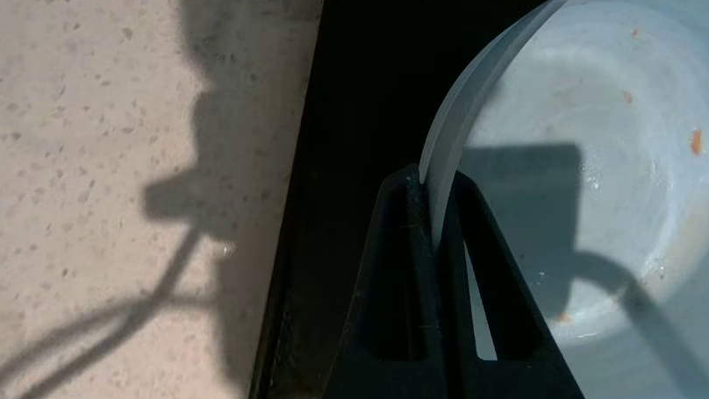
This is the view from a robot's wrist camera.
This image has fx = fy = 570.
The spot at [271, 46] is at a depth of 21.1 centimeters.
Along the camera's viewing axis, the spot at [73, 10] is 20.9 centimeters out.
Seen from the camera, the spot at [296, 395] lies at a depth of 23.0 centimeters.
